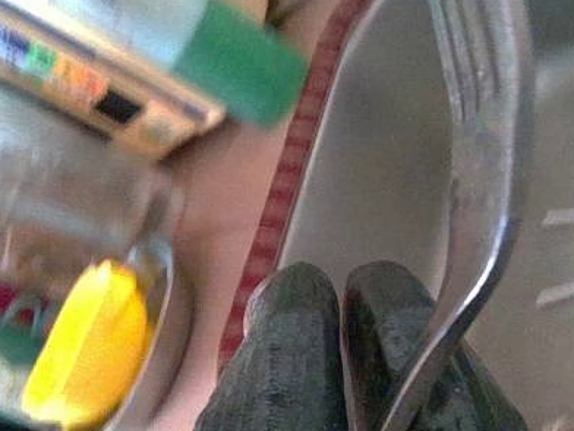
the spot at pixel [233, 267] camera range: 14.6 in
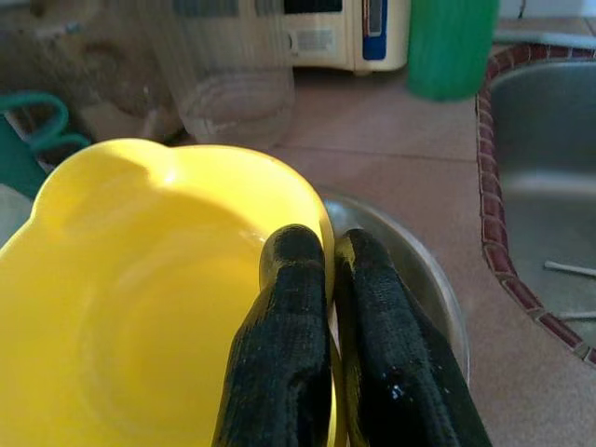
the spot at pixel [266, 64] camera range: 10.3 in
